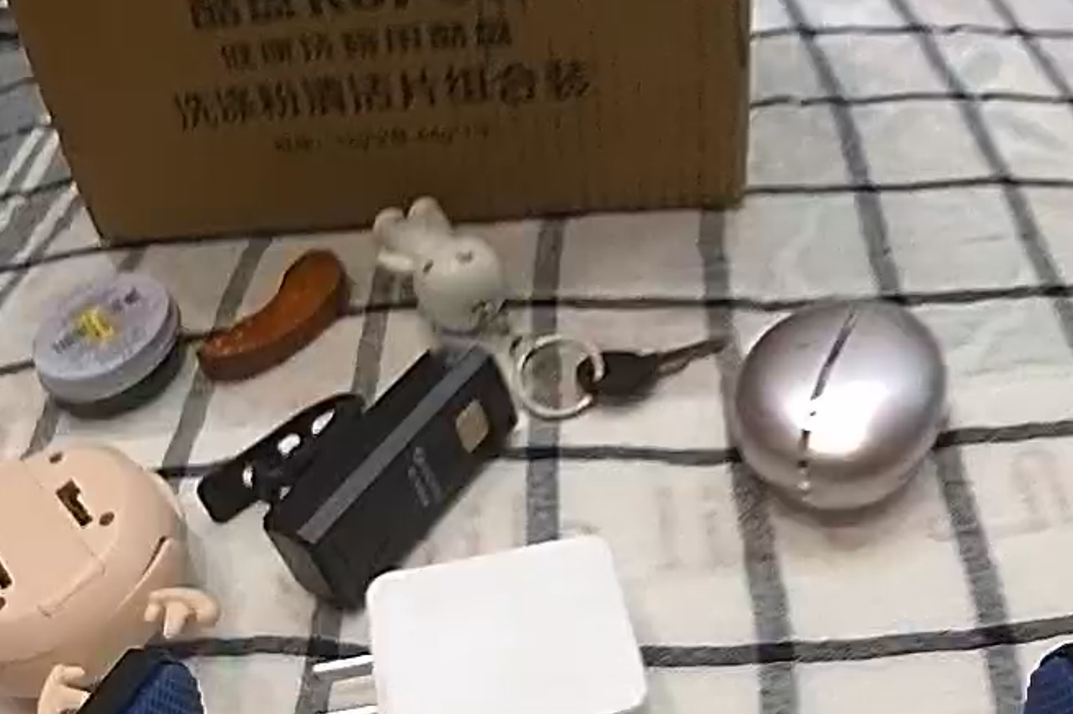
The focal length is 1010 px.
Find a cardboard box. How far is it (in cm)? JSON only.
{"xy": [400, 10], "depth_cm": 27.1}
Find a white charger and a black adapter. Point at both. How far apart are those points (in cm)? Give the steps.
White charger: pixel (510, 665), depth ≈ 19.4 cm
Black adapter: pixel (395, 477), depth ≈ 23.1 cm
Difference across the image ≈ 4.5 cm
Depth difference = 23.1 - 19.4 = 3.7 cm
Straight-line distance = sqrt(difference across the image^2 + depth difference^2) = sqrt(4.5^2 + 3.7^2) = 5.8 cm
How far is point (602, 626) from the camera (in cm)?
19.9
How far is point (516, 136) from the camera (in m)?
0.30
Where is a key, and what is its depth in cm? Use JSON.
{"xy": [597, 370], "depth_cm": 27.7}
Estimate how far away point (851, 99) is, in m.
0.38
